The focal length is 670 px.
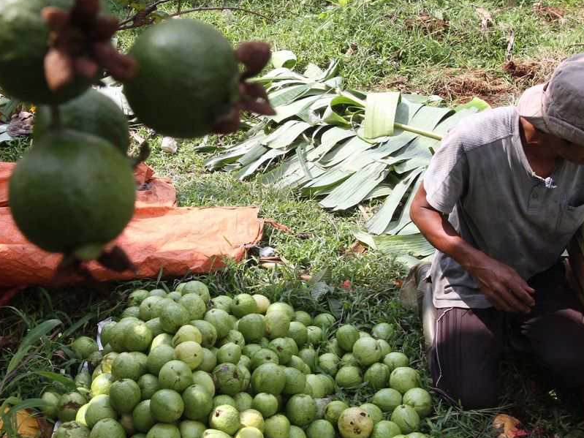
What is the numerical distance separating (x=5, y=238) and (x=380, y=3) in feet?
14.7

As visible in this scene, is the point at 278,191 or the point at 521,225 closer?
the point at 521,225

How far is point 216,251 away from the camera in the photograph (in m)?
3.54

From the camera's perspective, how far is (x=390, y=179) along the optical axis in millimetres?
4381

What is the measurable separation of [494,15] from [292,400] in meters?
4.89

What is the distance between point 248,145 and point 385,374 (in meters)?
2.50

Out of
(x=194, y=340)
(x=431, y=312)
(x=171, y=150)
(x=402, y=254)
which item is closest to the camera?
(x=194, y=340)

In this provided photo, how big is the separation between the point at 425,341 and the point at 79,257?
271 cm

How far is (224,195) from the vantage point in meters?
4.36

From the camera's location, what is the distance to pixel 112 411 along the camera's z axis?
2420 mm

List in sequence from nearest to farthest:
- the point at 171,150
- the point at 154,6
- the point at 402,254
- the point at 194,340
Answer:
1. the point at 154,6
2. the point at 194,340
3. the point at 402,254
4. the point at 171,150

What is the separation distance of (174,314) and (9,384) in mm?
698

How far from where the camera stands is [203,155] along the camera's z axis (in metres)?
5.04

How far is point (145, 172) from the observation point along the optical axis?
420 centimetres

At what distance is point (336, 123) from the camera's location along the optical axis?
492 centimetres

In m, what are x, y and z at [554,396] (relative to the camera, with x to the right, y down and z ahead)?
(1.16, 0.79, 2.93)

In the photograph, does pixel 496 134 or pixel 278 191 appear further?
pixel 278 191

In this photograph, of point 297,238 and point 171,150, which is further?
point 171,150

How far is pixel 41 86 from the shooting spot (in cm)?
61

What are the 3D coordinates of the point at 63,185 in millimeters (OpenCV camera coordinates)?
(-206, -30, 622)

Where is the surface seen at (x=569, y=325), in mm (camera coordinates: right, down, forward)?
(1195, 458, 2850)

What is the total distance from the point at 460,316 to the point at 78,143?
2.55 m

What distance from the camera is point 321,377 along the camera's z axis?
9.19 ft
